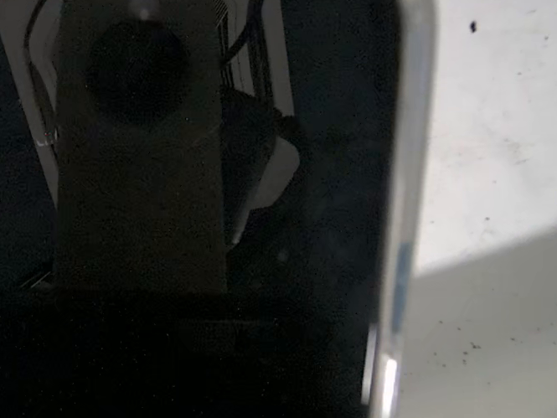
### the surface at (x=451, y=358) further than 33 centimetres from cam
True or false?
false

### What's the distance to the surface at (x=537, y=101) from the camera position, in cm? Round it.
Depth: 23 centimetres.

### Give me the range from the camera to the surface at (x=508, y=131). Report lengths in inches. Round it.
Somewhere near 9 inches.

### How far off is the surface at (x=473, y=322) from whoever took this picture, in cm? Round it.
The depth is 23 centimetres.

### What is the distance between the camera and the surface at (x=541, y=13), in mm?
About 228 millimetres.

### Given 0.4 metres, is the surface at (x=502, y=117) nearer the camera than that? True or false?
true

